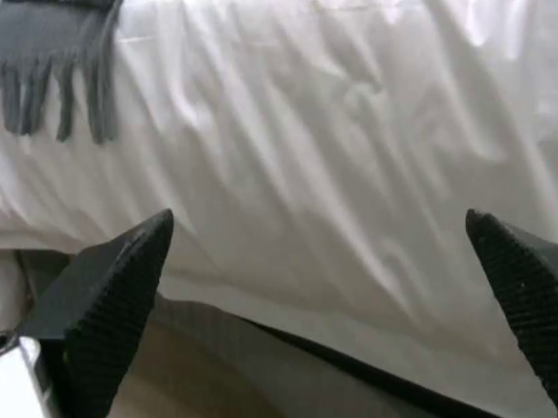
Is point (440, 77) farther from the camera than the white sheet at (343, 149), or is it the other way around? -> The white sheet at (343, 149)
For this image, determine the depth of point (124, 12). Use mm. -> 375 millimetres
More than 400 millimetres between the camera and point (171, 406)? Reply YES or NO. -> YES
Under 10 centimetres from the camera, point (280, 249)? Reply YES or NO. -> NO
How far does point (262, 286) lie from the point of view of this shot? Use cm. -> 36.2 centimetres
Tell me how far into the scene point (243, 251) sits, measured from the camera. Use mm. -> 352 millimetres
